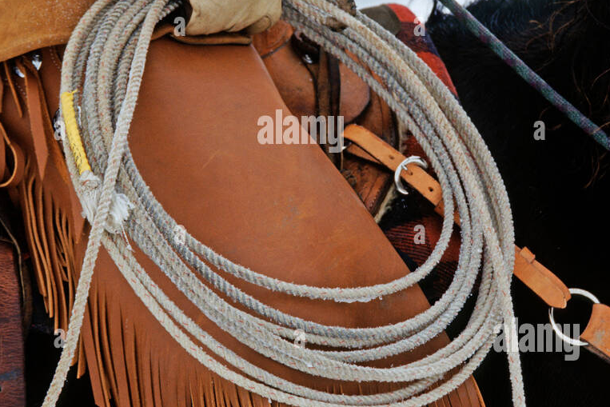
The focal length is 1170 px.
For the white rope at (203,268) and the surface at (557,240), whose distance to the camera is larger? surface at (557,240)
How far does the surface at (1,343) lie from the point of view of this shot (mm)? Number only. 1157
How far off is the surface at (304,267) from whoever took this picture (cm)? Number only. 113.0
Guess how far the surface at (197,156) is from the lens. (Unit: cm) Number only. 114.2
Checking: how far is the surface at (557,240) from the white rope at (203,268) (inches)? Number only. 16.4
